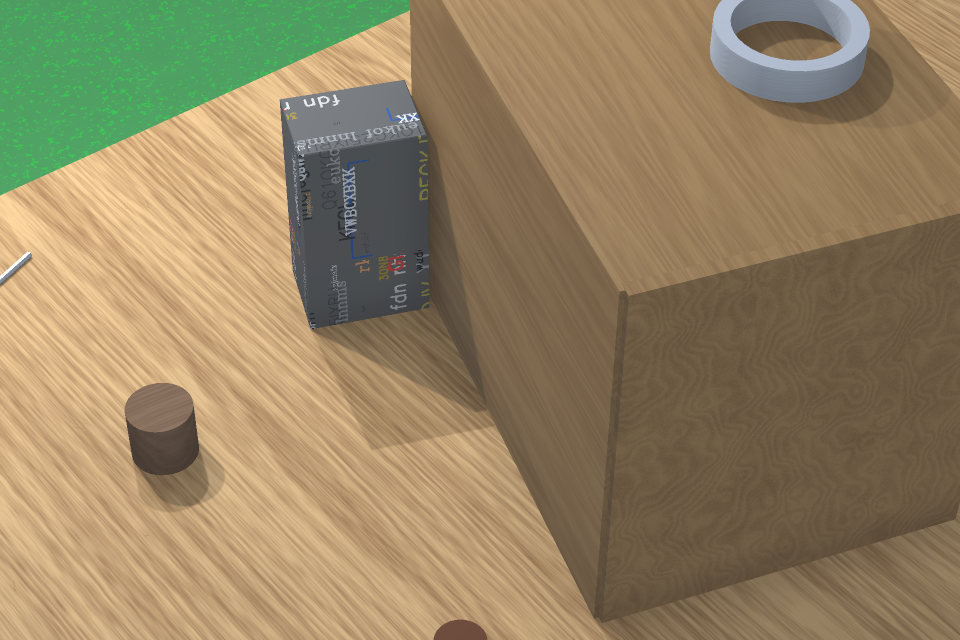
From the camera's viewpoint, the closer of point (x=889, y=411) and point (x=423, y=221) is point (x=889, y=411).
The box at pixel (x=357, y=202) appears at a camera distance of 142 cm.
The distance between the camera and point (x=374, y=80) comes out to 172 cm.
